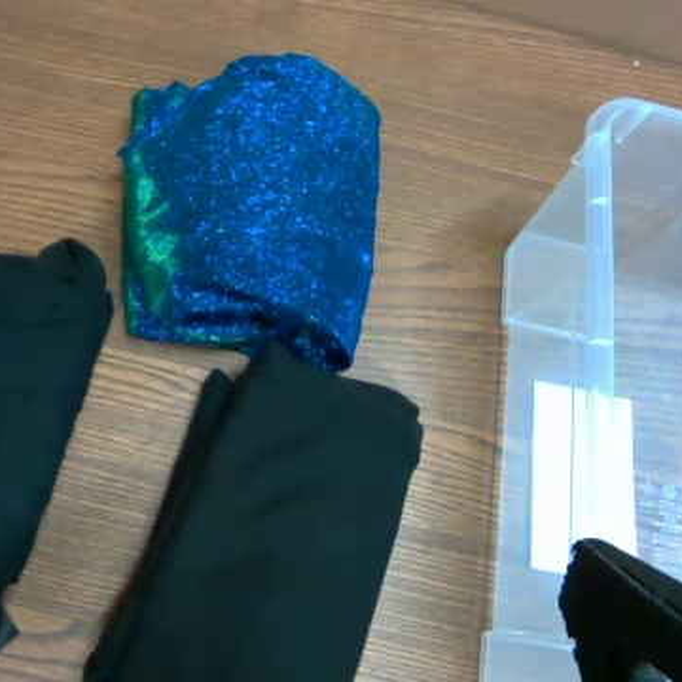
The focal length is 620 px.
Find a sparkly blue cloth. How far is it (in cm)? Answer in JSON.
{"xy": [251, 152], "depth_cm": 37.8}
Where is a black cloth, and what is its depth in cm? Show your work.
Pixel: (247, 609)
Opposite edges: (163, 505), (378, 591)
Apparent size = √((378 − 163)² + (591 − 505)²) = 232 px
Real size ≈ 12.7 cm
Distance from the camera = focal length × real size / apparent size = 620 × 12.7 / 232 = 33.9 cm
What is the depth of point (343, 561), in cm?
33.1
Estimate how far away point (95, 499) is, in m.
0.371
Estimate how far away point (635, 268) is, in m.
0.454
